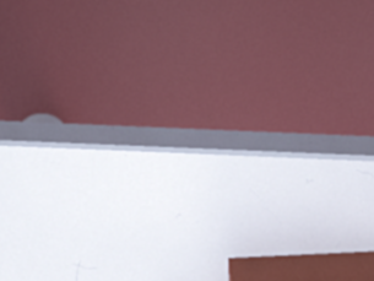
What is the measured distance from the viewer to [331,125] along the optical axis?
34.71 inches

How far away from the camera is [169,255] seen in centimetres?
25.9

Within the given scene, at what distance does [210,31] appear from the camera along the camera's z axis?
819mm

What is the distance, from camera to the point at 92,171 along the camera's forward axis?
24.2cm

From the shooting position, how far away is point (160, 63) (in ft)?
2.743

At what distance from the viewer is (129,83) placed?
84.8 centimetres

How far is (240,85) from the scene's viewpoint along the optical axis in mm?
852

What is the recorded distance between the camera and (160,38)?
2.695 ft
